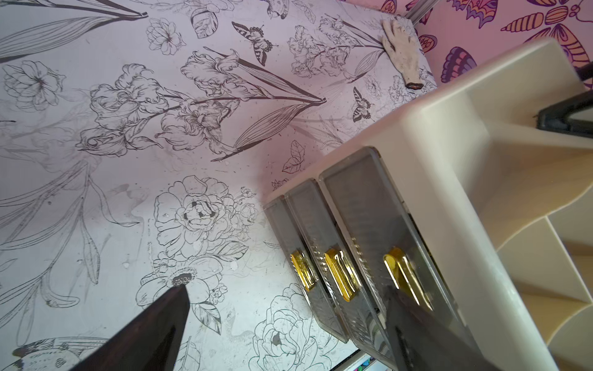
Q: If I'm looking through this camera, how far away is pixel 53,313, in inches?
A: around 8.5 in
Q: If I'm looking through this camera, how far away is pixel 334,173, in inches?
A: around 6.5 in
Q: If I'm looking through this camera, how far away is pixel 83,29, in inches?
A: around 11.6 in
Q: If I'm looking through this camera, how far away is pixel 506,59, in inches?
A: around 5.0 in
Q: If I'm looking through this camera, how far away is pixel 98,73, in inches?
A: around 11.3 in
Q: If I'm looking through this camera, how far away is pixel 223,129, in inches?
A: around 13.4 in
